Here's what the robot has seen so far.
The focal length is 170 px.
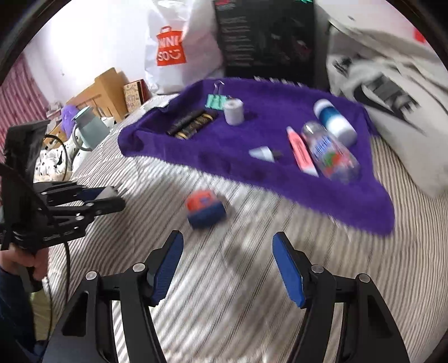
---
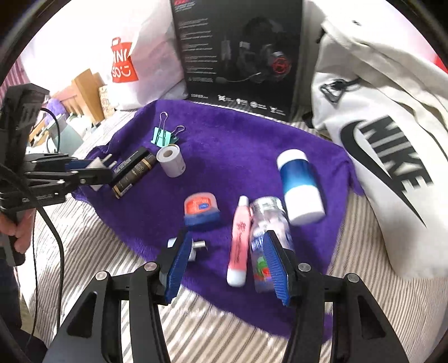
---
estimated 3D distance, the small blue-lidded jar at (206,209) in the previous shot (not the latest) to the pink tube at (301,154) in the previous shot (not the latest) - 12.1cm
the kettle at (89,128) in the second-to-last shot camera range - 47.9cm
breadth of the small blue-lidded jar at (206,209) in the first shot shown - 3.6cm
